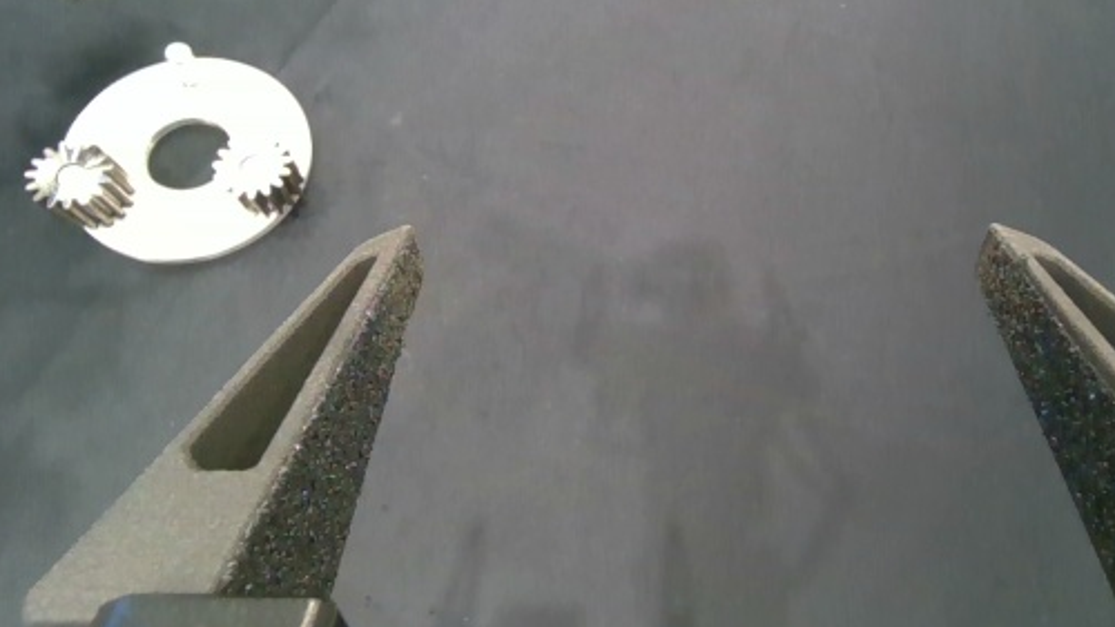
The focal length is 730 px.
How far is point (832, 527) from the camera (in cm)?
41.0
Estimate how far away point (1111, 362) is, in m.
0.091
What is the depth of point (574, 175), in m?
0.473
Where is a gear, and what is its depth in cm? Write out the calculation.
Location: (79, 184)
Opposite edges: (62, 214), (101, 149)
Apparent span = sqrt((101 - 62)**2 + (214 - 149)**2) = 76 px
Actual span ~ 4.1 cm
Depth = focal length * actual span / apparent span = 730 * 4.1 / 76 = 39.4 cm
